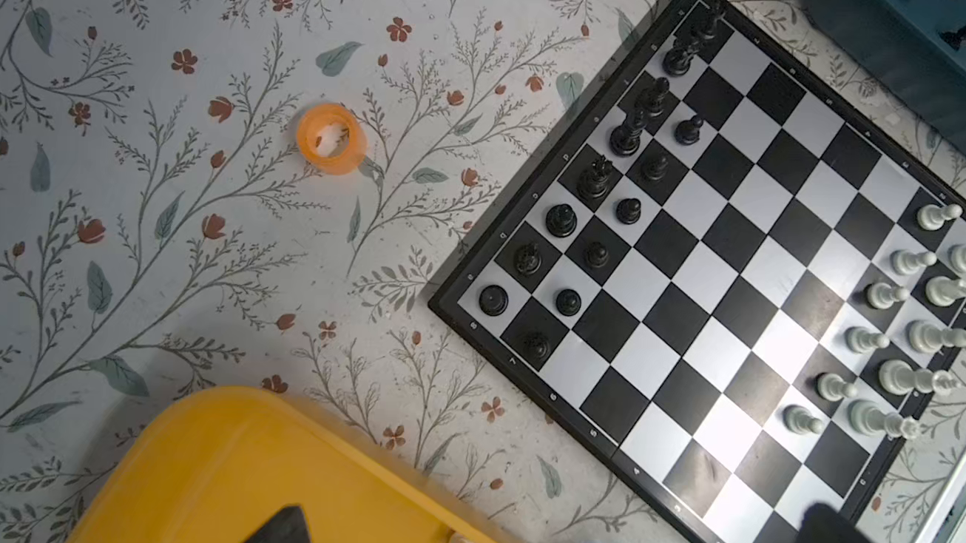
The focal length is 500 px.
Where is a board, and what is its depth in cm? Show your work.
Position in the image: (722, 299)
Opposite edges: (605, 463), (881, 133)
Apparent span = sqrt((881 - 605)^2 + (463 - 133)^2) = 430 px
Real span: about 27.7 cm
Distance from the camera = focal length * real span / apparent span = 500 * 27.7 / 430 = 32.2 cm
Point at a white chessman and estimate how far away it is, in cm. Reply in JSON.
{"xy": [948, 290], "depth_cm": 31.6}
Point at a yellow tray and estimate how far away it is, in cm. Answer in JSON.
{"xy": [238, 453], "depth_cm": 29.8}
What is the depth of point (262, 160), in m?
0.327
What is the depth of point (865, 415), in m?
0.305
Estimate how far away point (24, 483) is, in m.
0.293
